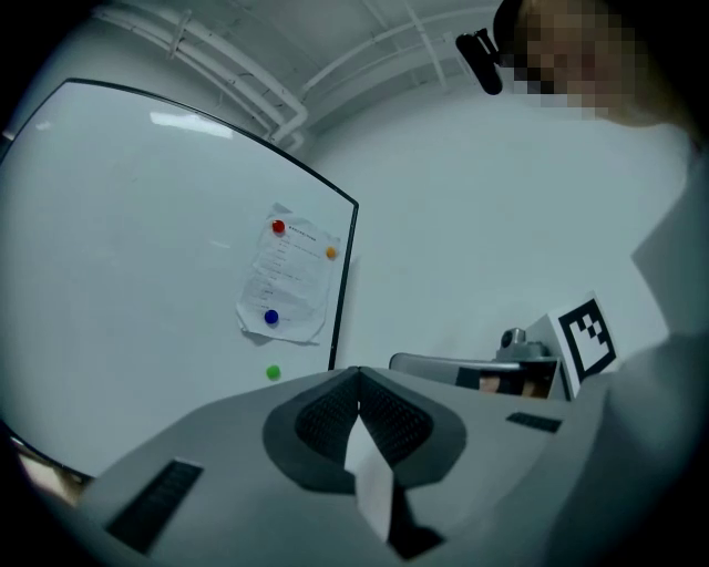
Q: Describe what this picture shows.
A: A wide-angle view past a gripper's jaws shows a whiteboard with a sheet pinned to it, a pale wall, ceiling pipes and a person with a blurred face at the upper right.
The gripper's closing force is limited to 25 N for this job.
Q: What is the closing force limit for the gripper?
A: The closing force limit is 25 N.
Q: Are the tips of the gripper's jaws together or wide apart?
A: The tips of the jaws are together.
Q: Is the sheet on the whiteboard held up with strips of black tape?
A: No, it is held up with small round coloured magnets.
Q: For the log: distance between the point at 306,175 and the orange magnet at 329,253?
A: Approximately 9.4 inches.
